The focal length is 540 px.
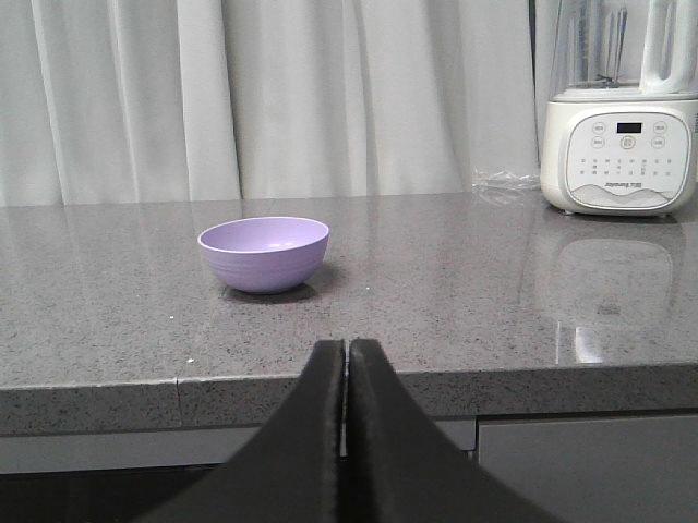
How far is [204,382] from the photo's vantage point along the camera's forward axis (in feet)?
1.29

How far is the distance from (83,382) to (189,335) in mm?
91

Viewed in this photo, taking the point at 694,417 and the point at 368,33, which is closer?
the point at 694,417

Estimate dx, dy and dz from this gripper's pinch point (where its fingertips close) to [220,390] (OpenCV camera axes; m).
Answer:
(-0.092, 0.076, 0.274)

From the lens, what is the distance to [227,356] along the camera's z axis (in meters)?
0.42

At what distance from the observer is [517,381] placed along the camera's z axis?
398mm

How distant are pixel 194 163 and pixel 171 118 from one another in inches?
3.48

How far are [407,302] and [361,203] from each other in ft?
1.46

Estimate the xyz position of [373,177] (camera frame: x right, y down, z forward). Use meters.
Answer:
(0.048, -0.126, 1.007)

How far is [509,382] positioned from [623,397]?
3.40 inches

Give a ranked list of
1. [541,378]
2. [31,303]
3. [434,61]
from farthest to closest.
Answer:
[434,61] → [31,303] → [541,378]

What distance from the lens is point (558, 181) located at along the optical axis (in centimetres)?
78.1

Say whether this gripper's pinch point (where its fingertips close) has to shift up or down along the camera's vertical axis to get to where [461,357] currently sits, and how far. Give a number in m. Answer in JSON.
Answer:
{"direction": "down", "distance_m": 0.056}

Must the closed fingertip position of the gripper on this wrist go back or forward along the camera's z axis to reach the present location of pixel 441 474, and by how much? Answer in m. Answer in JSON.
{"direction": "back", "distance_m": 0.051}

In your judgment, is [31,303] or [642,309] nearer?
[642,309]

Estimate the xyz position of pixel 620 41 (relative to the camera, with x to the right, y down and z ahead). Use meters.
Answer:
(0.394, -0.295, 0.790)

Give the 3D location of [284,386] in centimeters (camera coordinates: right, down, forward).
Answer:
(-4.6, 10.3, 39.5)

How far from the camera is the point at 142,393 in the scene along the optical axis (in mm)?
392

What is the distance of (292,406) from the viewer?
0.09 m

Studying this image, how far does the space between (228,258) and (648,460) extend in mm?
392

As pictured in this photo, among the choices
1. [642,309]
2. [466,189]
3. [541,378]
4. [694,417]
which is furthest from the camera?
[466,189]

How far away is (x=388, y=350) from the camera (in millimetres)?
425

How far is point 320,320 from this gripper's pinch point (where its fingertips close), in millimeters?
363

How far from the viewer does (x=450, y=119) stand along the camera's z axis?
3.218ft

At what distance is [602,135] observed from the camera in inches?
28.67

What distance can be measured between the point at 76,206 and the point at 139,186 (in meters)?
0.11

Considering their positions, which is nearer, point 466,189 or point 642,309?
point 642,309
